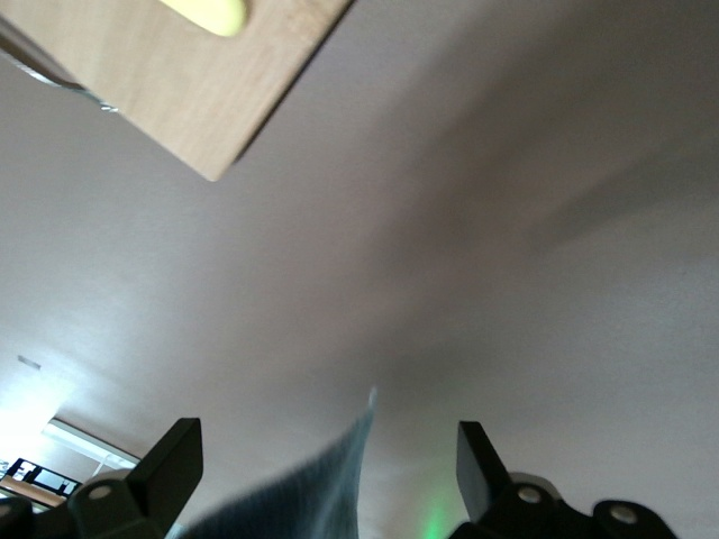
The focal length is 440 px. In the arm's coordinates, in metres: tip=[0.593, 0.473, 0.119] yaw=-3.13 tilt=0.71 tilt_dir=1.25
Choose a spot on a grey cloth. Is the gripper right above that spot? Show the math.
Grey cloth: at (303, 501)
Where the gripper would land: (396, 230)
Error right in the picture ~ -0.005 m
Error up in the picture ~ -0.012 m
Picture right, in the arm's axes = (cos(yaw), sin(yaw)) = (cos(-3.13), sin(-3.13)) = (-1.000, -0.012)
Picture up, in the arm's axes = (-sin(yaw), cos(yaw)) = (0.012, -1.000)
Move = error right * picture right + error up * picture up = -0.005 * (-1.000, -0.012) + (-0.012) * (0.012, -1.000) = (0.005, 0.012) m
Goal = tip + move = (0.593, 0.473) + (0.005, 0.012) = (0.598, 0.485) m
Length of the move = sqrt(0.005**2 + 0.012**2) = 0.013 m
Lined up (within 0.02 m)? 0.013 < 0.02, so yes
